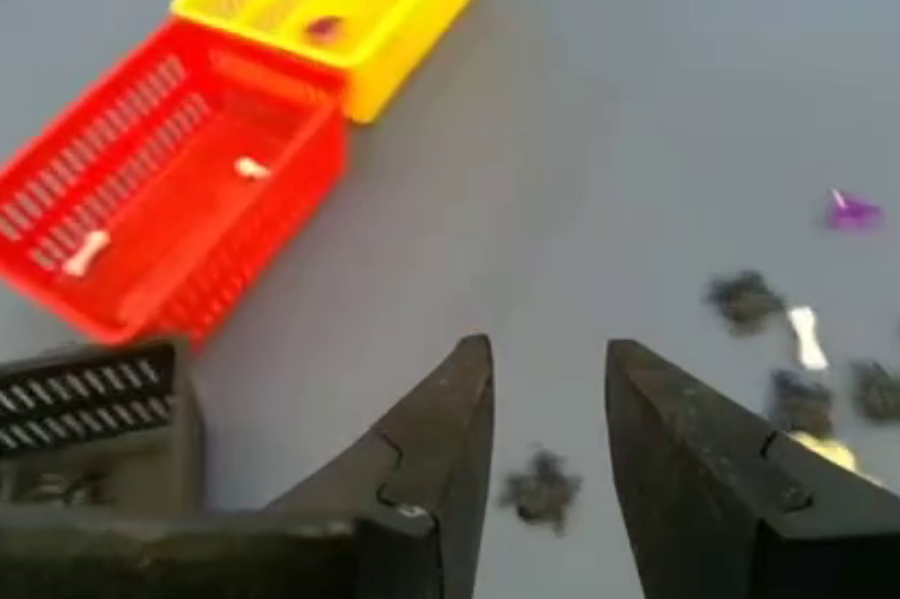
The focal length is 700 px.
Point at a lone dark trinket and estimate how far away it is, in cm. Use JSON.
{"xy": [537, 489], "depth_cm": 26.4}
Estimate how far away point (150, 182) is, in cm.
36.3
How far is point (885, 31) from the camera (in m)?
0.382
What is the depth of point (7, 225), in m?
0.309
